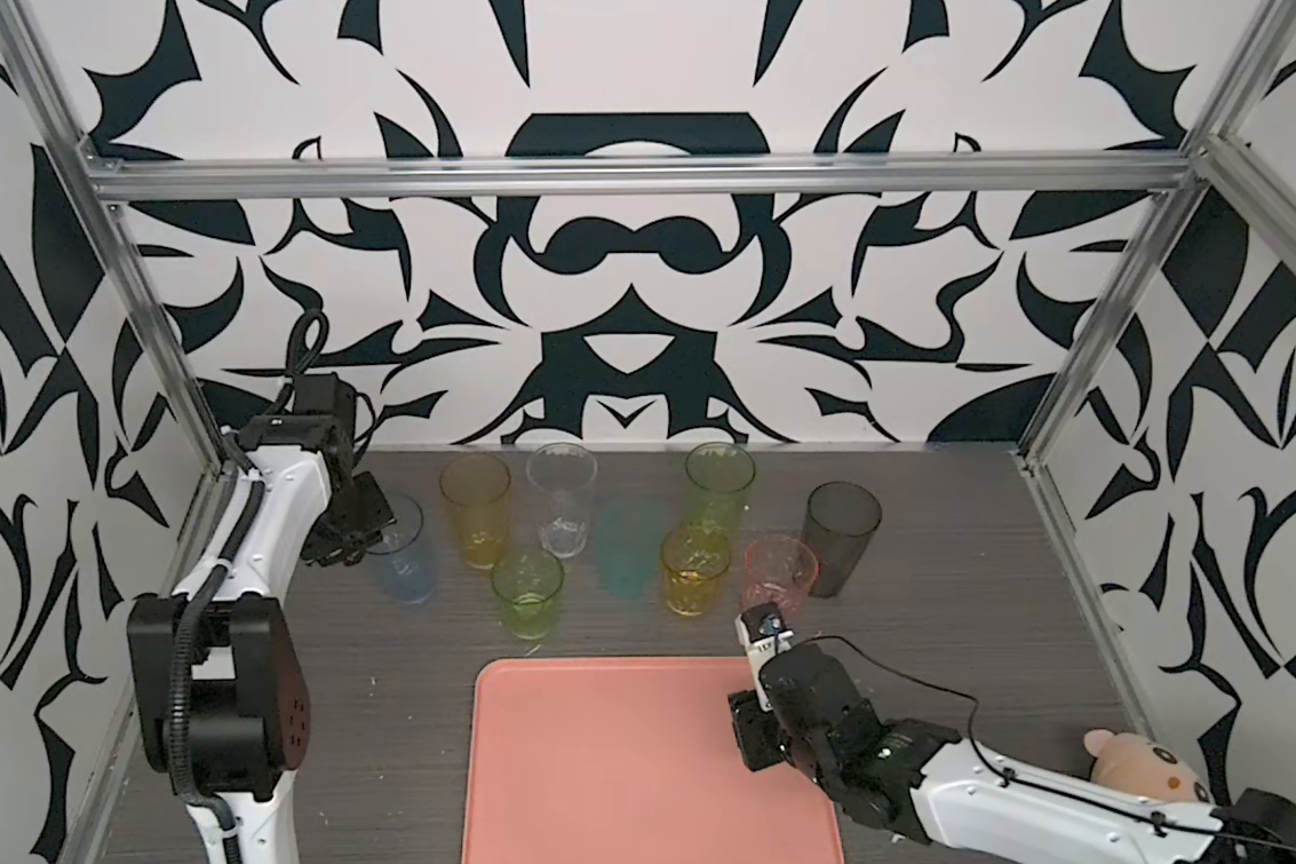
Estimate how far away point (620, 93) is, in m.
0.91
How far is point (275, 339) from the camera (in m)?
1.14
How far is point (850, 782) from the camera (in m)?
0.65
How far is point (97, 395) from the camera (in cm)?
100.6
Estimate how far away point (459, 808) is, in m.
0.90
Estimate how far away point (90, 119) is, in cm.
92.4
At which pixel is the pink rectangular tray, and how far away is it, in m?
(633, 787), 0.913 m
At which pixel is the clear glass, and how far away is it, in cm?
(562, 474), 103.8 cm
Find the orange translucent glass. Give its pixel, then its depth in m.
(477, 483), 1.016 m
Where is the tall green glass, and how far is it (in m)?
(721, 473), 1.043 m
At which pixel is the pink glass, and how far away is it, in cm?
(782, 570), 105.0 cm
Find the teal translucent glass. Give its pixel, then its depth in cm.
(625, 530), 104.3 cm
